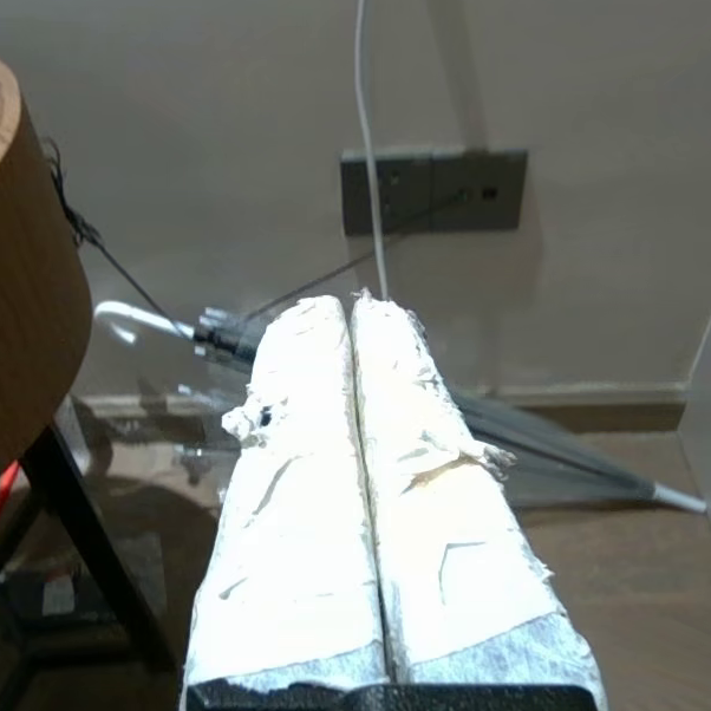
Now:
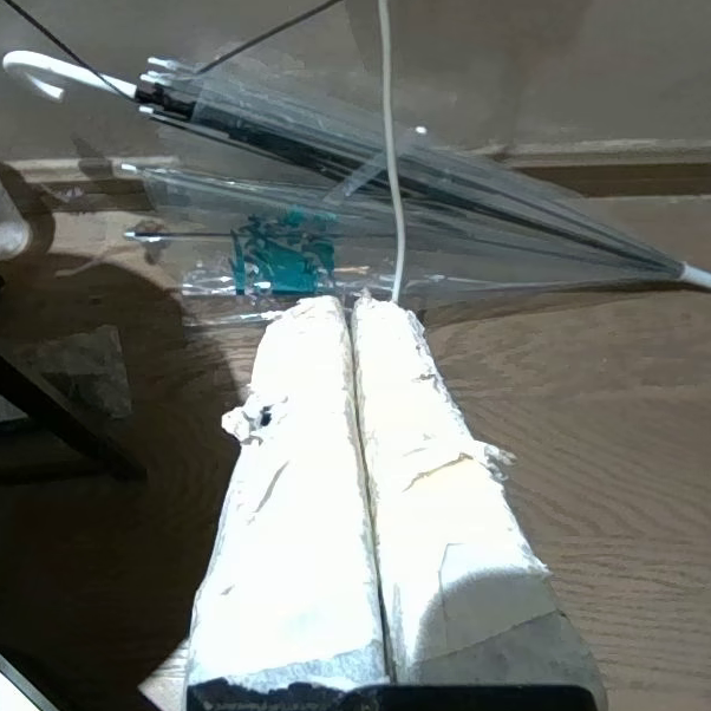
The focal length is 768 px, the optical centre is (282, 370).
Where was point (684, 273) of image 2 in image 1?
[656, 492]
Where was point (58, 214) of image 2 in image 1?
[116, 445]
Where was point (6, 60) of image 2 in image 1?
[97, 310]
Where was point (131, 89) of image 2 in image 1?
[191, 331]
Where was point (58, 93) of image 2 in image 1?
[132, 338]
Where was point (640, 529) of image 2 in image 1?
out of view
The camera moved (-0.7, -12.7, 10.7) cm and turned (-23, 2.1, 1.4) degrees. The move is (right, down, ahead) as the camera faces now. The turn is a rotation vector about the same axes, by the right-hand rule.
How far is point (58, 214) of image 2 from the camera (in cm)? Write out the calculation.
Same point in image 1: (116, 445)
Lens distortion: small
Without the rotation = (116, 445) rotated by (23, -2.1, -1.4) degrees = (76, 133)
Disparity in y = 133 − 214 = -81 px
Pixels from centre = 133 − 370 = -237 px
Depth = (focal length × move down − pixels from centre × move ahead) / disparity = (768 × (-12.7) − (-237) × 10.7) / (-81) = (-9753.6 − (-2535.9)) / (-81) = -7217.7 / (-81) = 89.1 cm
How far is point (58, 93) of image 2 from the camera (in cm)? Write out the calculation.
Same point in image 1: (132, 338)
Lens distortion: small
Without the rotation = (132, 338) rotated by (23, -2.1, -1.4) degrees = (80, 9)
Disparity in y = 9 − 93 = -84 px
Pixels from centre = 9 − 370 = -361 px
Depth = (focal length × move down − pixels from centre × move ahead) / disparity = (768 × (-12.7) − (-361) × 10.7) / (-84) = (-9753.6 − (-3862.7)) / (-84) = -5890.9 / (-84) = 70.1 cm
